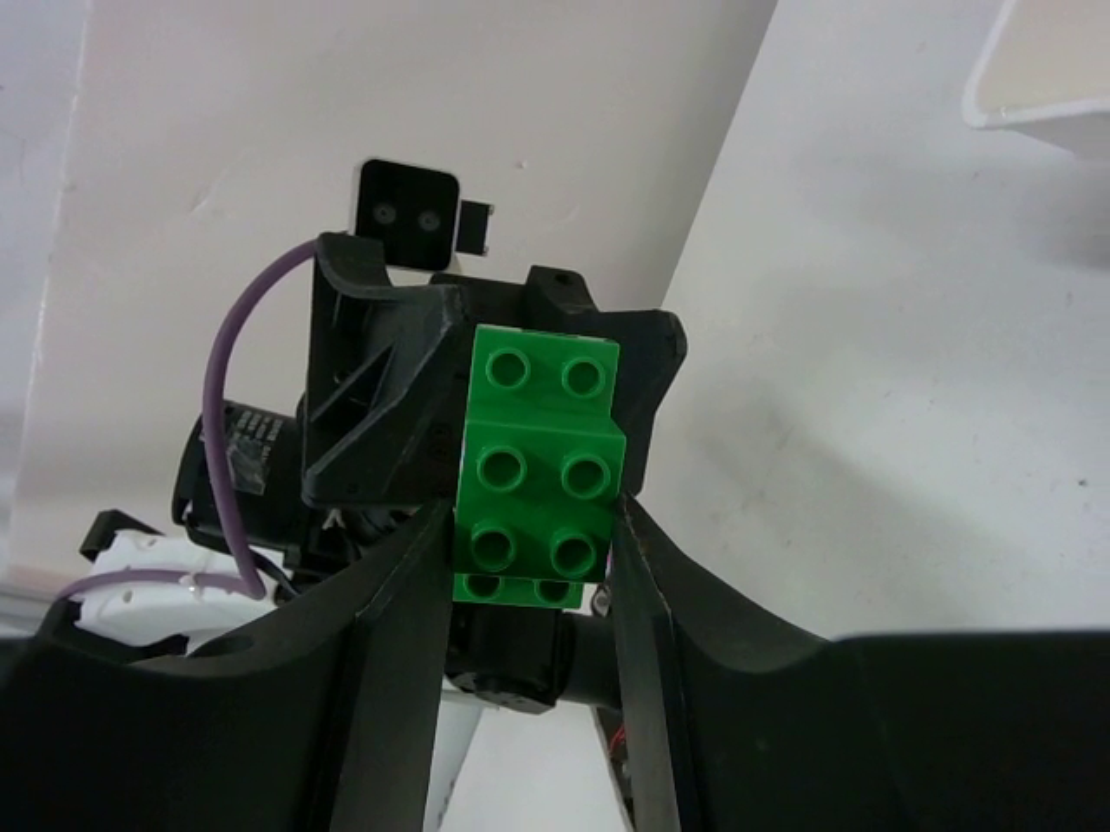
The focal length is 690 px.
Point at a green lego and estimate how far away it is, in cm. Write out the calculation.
Pixel: (541, 437)
Opposite edges: (526, 604), (556, 335)
Size in pixels = √((556 - 526)² + (604 - 335)²) = 271 px
Physical size ≈ 5.9 cm
Depth = focal length × physical size / size in pixels = 690 × 5.9 / 271 = 15.0 cm
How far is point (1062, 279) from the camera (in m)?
0.263
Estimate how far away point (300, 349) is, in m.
0.675
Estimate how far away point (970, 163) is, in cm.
32.6
